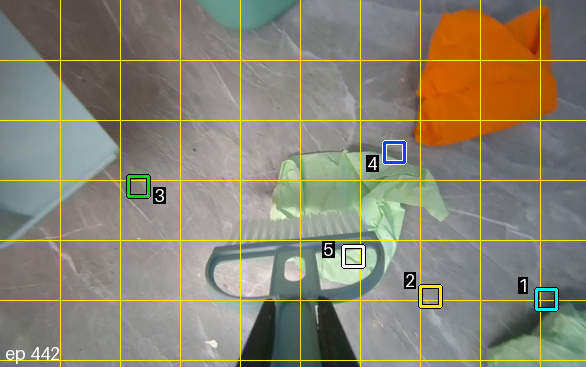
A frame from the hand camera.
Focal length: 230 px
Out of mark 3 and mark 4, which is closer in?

Mark 4.

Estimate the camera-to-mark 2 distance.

8 in.

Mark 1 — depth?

8 in.

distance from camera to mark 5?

8 in.

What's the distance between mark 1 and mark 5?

6 in.

